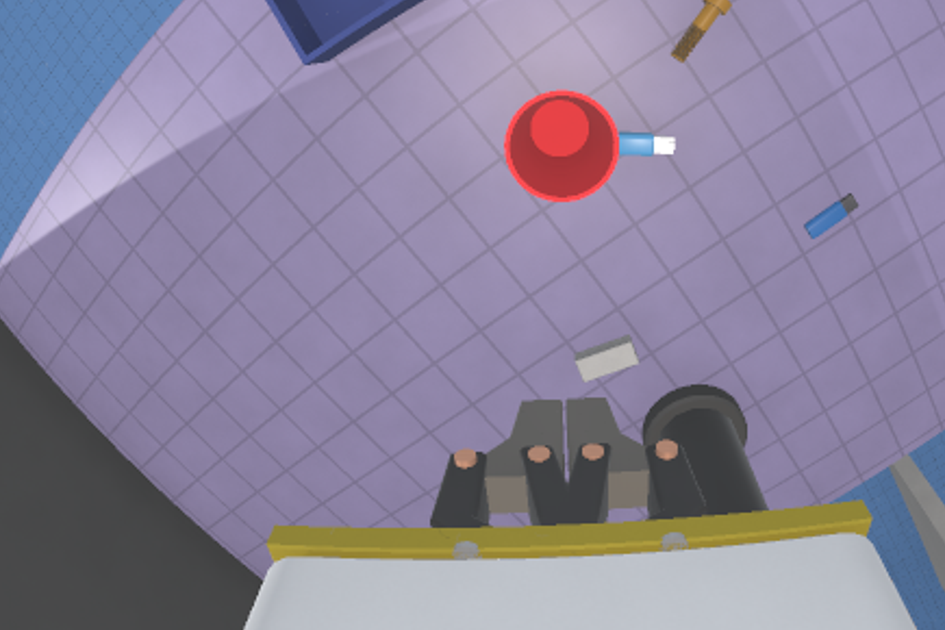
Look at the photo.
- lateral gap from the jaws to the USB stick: Right: 8 in.
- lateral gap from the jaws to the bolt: Right: 4 in.
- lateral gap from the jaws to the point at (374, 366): Left: 6 in.
